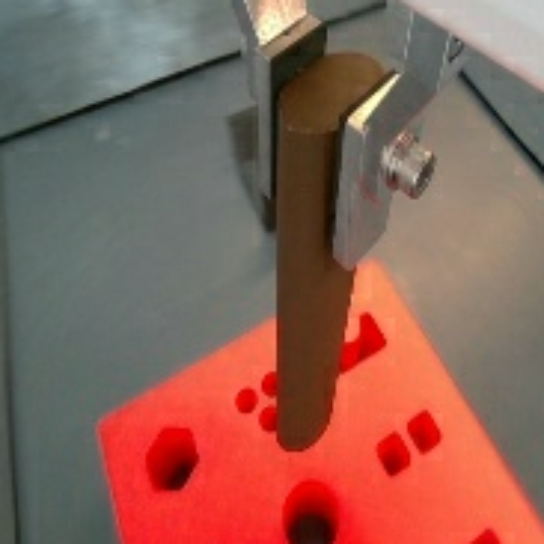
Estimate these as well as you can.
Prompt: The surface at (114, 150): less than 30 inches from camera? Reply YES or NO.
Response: YES

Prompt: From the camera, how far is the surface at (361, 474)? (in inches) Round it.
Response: The camera is separated from the surface at (361, 474) by 11 inches.

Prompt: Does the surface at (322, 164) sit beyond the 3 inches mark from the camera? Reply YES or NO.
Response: YES

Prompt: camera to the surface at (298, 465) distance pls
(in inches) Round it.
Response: Looking through the camera, the surface at (298, 465) is about 12 inches away.

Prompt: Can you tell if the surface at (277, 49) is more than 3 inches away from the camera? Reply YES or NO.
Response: YES

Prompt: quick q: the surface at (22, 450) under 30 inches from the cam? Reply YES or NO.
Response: YES

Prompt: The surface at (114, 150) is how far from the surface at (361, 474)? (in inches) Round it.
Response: The real-world distance between the surface at (361, 474) and the surface at (114, 150) is approximately 15 inches.

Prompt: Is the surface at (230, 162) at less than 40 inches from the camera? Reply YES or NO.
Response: YES

